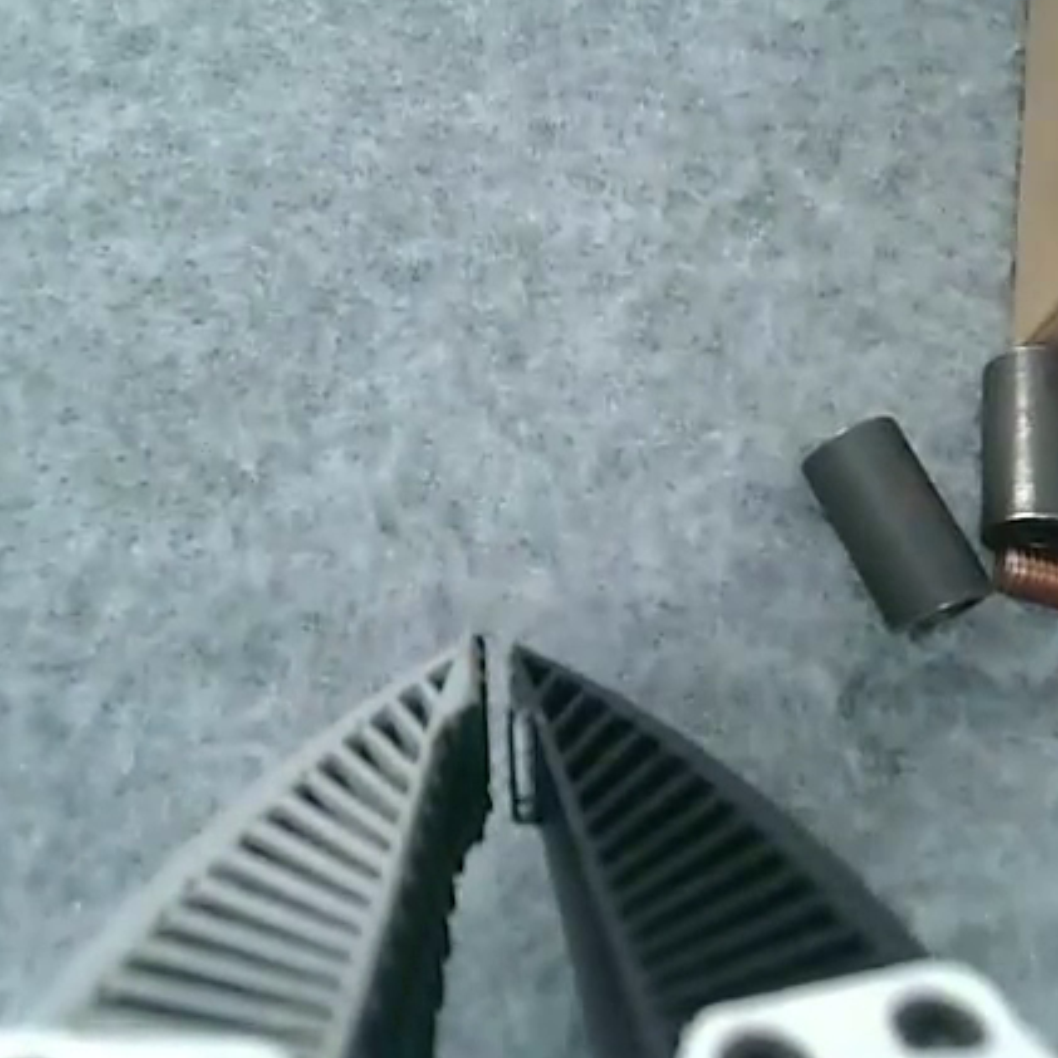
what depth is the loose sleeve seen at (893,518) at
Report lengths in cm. approximately 17.1 centimeters
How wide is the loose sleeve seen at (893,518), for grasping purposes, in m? approximately 0.016 meters
